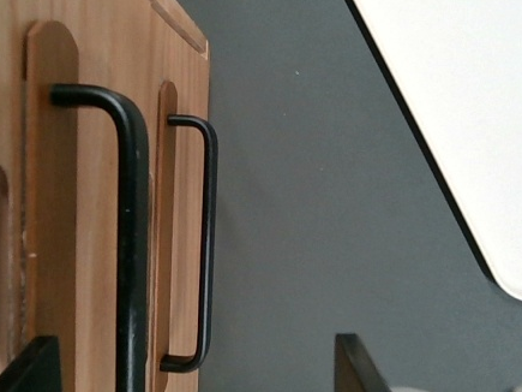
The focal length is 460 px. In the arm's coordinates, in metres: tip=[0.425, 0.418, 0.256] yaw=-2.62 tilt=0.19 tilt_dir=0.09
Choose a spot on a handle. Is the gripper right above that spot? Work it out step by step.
Handle: pixel (175, 363)
Spot straight below the gripper: (266, 226)
Gap right in the picture ~ -0.050 m
Gap up in the picture ~ -0.074 m
Picture right, in the arm's axes = (cos(yaw), sin(yaw)) = (cos(-2.62), sin(-2.62)) = (-0.867, -0.498)
Picture up, in the arm's axes = (-sin(yaw), cos(yaw)) = (0.498, -0.867)
Move = gap right * picture right + gap up * picture up = -0.050 * (-0.867, -0.498) + (-0.074) * (0.498, -0.867) = (0.006, 0.089) m
New position = tip + move = (0.425, 0.418) + (0.006, 0.089) = (0.431, 0.507) m
Length of the move = sqrt(0.006**2 + 0.089**2) = 0.089 m
Lined up (within 0.02 m)? 0.089 >= 0.02, so no
